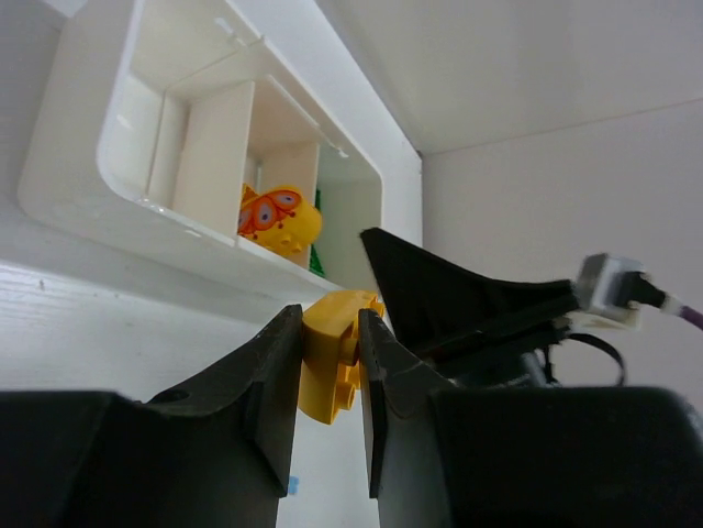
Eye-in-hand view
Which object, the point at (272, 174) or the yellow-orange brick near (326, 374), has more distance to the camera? It would be the point at (272, 174).
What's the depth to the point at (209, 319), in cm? 33.5 cm.
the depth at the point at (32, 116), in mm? The point at (32, 116) sits about 232 mm away.
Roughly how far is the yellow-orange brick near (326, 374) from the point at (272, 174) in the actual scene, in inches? Somewhere around 11.1 in.
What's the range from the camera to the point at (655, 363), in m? 0.673 m or so.
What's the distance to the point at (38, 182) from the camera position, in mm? Roughly 207 mm.
